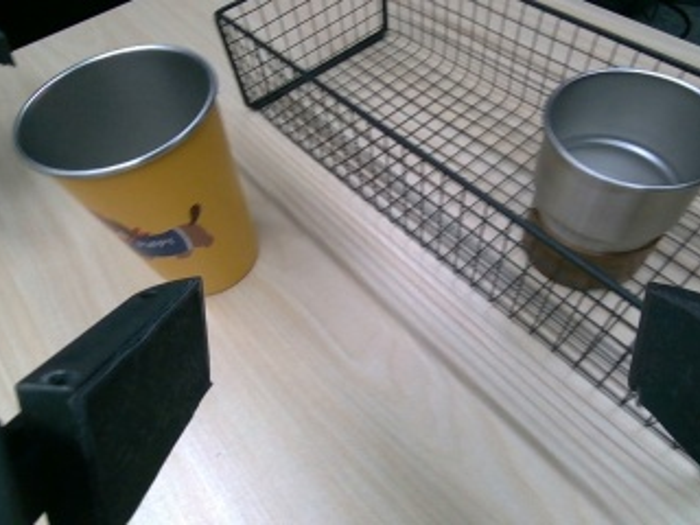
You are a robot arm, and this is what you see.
Q1. I want to know how far the spot at <138, 173> is from the camera. Measure in centimeters.
A1. 18.7

Q2. Tell me which of the spot at <134, 364> and the spot at <508, 101> sits nearer to the lens.
A2. spot at <134, 364>

Q3. Depth of the spot at <206, 267> from the viewer in centimeters?
A3. 25.4

Q4. Give me the direct distance from the spot at <33, 184> to the spot at <134, 364>. Measure in centimeters.
A4. 35.2

Q5. So how far away from us is the spot at <316, 366> in this picture in centimeters?
A5. 24.6

Q6. Estimate the camera's range to the spot at <521, 432>. Measure in centimeters.
A6. 21.5

Q7. How far back from the lens is the spot at <33, 184> in centimeters?
A7. 35.0

Q8. If I drew a straight line from the spot at <508, 101> to the spot at <316, 366>, how long would it be in centimeters?
A8. 24.0

